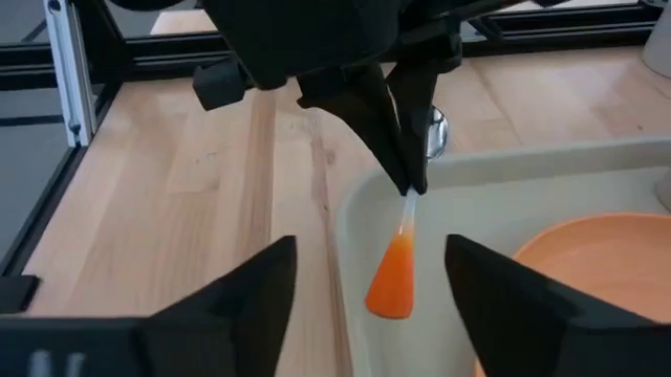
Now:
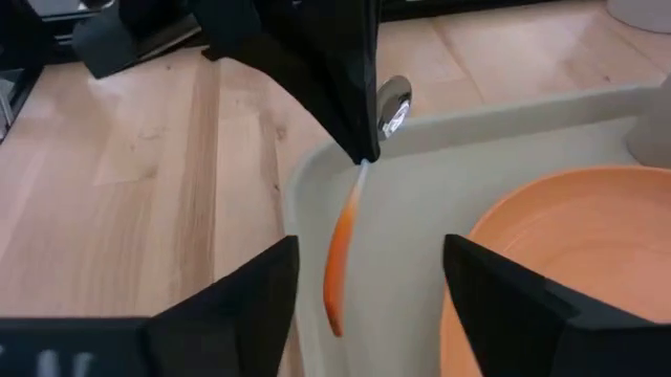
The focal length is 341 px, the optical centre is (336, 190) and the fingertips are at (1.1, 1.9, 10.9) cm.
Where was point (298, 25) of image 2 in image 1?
[375, 87]
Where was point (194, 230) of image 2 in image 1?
[252, 241]
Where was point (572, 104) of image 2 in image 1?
[606, 151]
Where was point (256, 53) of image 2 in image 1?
[338, 105]
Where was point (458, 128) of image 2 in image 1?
[496, 166]
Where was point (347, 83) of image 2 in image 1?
[409, 131]
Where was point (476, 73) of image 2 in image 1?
[513, 114]
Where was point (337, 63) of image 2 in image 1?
[404, 116]
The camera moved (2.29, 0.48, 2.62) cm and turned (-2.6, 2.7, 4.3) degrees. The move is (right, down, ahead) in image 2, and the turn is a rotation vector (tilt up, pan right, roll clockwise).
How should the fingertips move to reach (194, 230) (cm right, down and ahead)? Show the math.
In image 1: (252, 241)
Lens distortion: small
With the camera's turn undone = (252, 241) rotated by (2.6, -2.7, -4.3) degrees = (239, 233)
Shift in x = 239 − 194 = 45 px
Pixels from centre = 239 − 336 = -97 px
Depth = (focal length × move right − pixels from centre × move ahead) / shift = (341 × 2.29 − (-97) × 2.62) / 45 = (780.89 − (-254.14)) / 45 = 1035.03 / 45 = 23.0 cm
Right of the camera = (x − centre x) × depth / focal length = (194 − 336) × 23.0 / 341 = -9.6 cm
Down from the camera = (y − centre y) × depth / focal length = (230 − 190) × 23.0 / 341 = 2.7 cm
From the fingertips = (right, down, depth) − fingertips = (-9.6, 2.7, 23.0) − (1.1, 1.9, 10.9) = (-10.7, 0.8, 12.1) cm
Is that point where the fingertips would close? no
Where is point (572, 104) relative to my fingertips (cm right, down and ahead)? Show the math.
In image 1: (606, 151)
Lens distortion: small
With the camera's turn undone = (606, 151) rotated by (2.6, -2.7, -4.3) degrees = (579, 118)
Shift in y = 118 − 104 = 14 px
Pixels from centre = 118 − 190 = -72 px
Depth = (focal length × move down − pixels from centre × move ahead) / shift = (341 × 0.48 − (-72) × 2.62) / 14 = (163.68 − (-188.64)) / 14 = 352.32 / 14 = 25.2 cm
Right of the camera ≈ 17.7 cm
Down from the camera ≈ -6.4 cm
From the fingertips = (right, down, depth) − fingertips = (17.7, -6.4, 25.2) − (1.1, 1.9, 10.9) = (16.6, -8.3, 14.3) cm
Is that point where the fingertips would close? no
